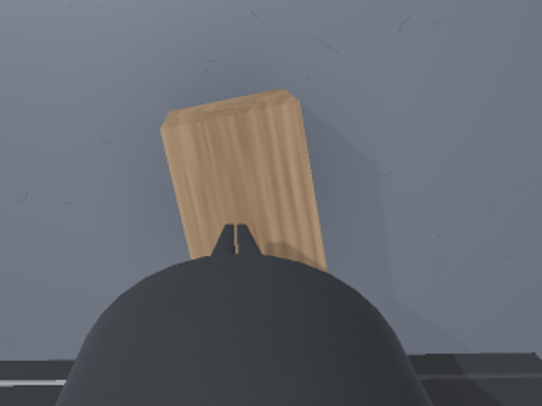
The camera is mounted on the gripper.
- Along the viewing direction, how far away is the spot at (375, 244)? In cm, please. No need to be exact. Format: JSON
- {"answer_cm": 20}
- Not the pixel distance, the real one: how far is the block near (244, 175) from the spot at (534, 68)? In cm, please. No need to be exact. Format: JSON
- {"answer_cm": 12}
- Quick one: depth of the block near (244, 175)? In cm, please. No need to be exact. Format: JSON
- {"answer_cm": 15}
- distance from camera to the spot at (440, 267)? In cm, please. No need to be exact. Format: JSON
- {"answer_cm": 21}
